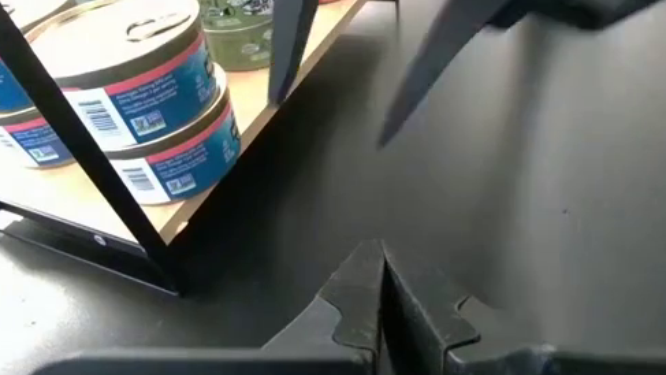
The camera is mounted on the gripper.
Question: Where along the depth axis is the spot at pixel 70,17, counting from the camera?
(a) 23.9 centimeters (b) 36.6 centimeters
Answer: a

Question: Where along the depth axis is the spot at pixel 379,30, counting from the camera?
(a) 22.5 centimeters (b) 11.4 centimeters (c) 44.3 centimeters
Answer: c

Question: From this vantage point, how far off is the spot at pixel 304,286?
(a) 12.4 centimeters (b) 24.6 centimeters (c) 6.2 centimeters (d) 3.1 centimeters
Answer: b

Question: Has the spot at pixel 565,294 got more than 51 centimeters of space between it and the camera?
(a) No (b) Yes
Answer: a

